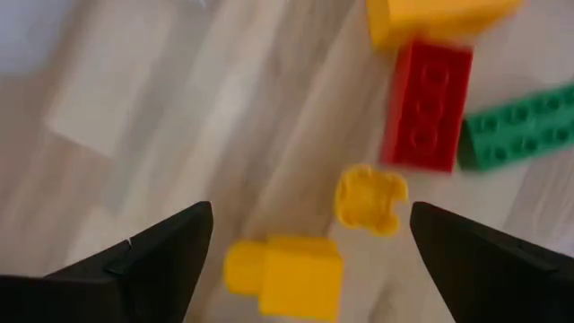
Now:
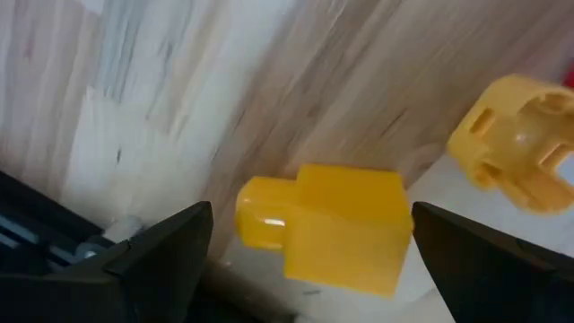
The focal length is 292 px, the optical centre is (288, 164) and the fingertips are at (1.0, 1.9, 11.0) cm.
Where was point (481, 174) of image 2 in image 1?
[351, 220]
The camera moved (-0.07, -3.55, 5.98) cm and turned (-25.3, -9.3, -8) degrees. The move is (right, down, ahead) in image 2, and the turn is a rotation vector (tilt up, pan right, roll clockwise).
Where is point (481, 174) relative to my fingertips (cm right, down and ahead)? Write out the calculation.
Match in image 1: (351, 220)
Lens distortion: small
With the camera's turn undone = (351, 220) rotated by (25.3, 9.3, 8) degrees = (404, 101)
Parallax in x = 404 − 481 = -77 px
Pixels from centre = 404 − 288 = 116 px
Depth = (focal length × move right − pixels from centre × move ahead) / parallax = (292 × (-0.07) − 116 × 5.98) / (-77) = (-20.44 − 693.68) / (-77) = -714.12 / (-77) = 9.3 cm
Right of the camera = (x − centre x) × depth / focal length = (481 − 288) × 9.3 / 292 = 6.1 cm
Down from the camera = (y − centre y) × depth / focal length = (174 − 164) × 9.3 / 292 = 0.3 cm
From the fingertips = (right, down, depth) − fingertips = (6.1, 0.3, 9.3) − (1.0, 1.9, 11.0) = (5.1, -1.6, -1.7) cm
Would closing now pinch that exact spot? no
